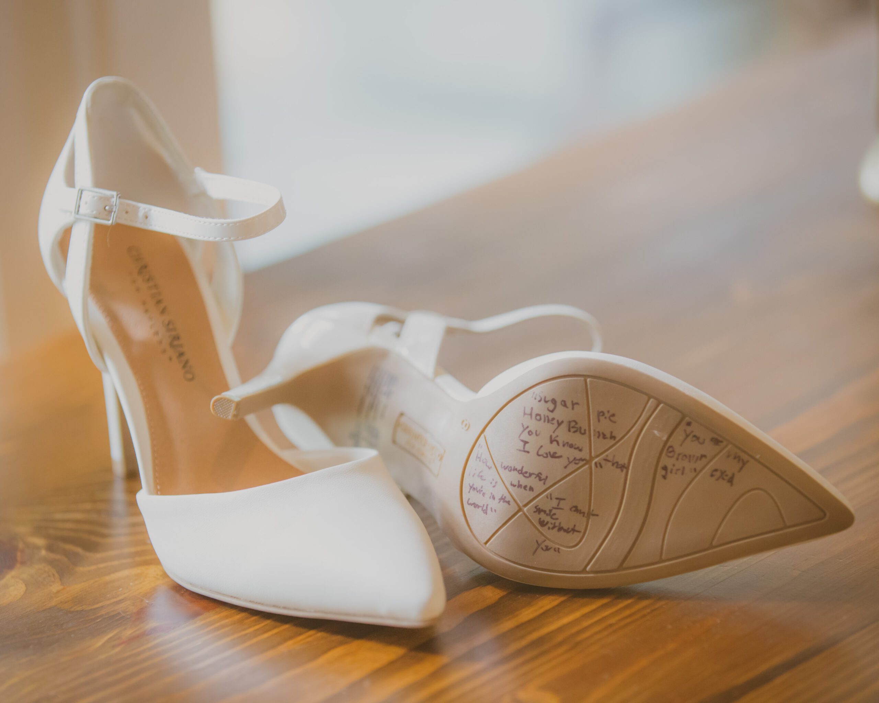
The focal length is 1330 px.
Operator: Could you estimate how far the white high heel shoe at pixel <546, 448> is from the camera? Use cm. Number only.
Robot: 42.2
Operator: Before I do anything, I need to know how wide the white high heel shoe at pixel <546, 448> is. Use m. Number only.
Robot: 0.087
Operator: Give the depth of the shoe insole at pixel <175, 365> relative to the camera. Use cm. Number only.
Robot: 51.8
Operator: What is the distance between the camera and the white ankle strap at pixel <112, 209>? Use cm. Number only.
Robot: 48.1
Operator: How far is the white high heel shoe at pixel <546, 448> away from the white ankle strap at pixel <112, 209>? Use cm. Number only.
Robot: 18.2
